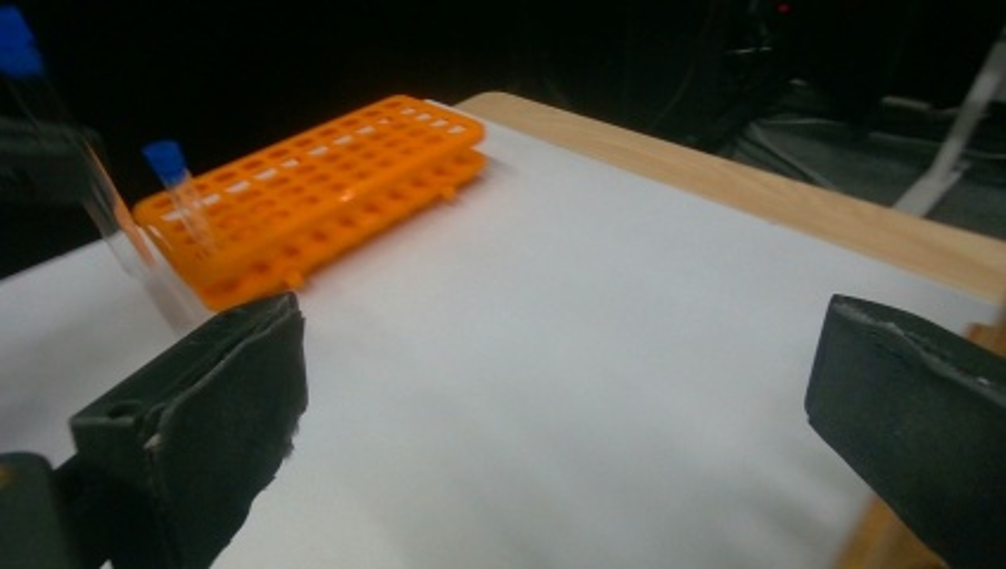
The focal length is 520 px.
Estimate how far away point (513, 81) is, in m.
1.559
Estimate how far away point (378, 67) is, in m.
1.144
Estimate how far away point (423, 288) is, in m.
0.344
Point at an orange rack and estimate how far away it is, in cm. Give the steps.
Location: (321, 178)
Edges: (173, 262), (482, 134)
Size in pixels = √((482 − 173)² + (262 − 134)²) = 334 px
Real size ≈ 23.2 cm
Distance = focal length × real size / size in pixels = 520 × 23.2 / 334 = 36.1 cm
